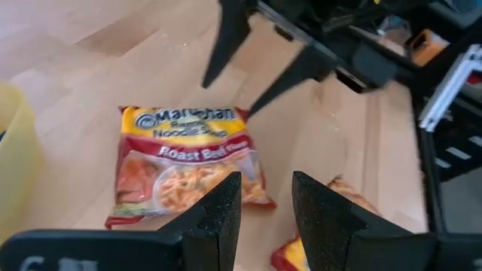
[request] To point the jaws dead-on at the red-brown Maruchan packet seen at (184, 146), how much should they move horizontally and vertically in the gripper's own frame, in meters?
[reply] Left 0.062 meters, down 0.024 meters.
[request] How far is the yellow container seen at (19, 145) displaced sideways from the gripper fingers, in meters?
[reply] Left 0.158 meters.
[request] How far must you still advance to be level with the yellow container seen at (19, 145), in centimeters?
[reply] 5.1 centimeters.
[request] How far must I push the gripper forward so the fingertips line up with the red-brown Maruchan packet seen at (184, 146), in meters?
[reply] 0.102 meters.
